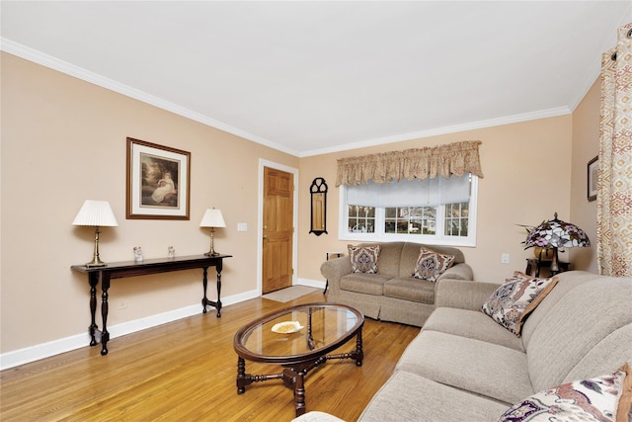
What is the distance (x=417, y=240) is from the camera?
4117 millimetres

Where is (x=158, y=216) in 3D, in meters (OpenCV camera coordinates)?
(-1.80, 0.07, 3.05)

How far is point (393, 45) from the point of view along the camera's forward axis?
2.05 m

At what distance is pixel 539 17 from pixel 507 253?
263cm

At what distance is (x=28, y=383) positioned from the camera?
191 centimetres

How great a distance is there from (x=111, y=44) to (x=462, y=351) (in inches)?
129

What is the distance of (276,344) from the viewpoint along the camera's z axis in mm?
1822

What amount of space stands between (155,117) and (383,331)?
3515 millimetres

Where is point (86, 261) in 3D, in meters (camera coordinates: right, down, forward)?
(-2.16, 0.47, 2.52)

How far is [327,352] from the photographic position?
1688 mm

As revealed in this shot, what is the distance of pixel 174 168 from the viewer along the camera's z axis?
3.21 m

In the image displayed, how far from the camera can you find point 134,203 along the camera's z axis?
2861 mm

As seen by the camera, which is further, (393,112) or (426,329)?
(393,112)

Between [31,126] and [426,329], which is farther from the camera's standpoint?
[31,126]

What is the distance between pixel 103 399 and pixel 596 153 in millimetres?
4322

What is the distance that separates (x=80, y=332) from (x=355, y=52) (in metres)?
3.47

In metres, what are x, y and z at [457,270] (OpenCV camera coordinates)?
(1.61, 0.67, 3.03)

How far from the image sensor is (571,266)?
9.50 ft

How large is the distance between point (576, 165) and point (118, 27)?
4.48 metres

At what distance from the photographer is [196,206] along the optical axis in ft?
11.3

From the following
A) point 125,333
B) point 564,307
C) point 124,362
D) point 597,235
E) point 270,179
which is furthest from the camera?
point 270,179

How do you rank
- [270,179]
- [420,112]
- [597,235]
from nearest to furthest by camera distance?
[597,235], [420,112], [270,179]
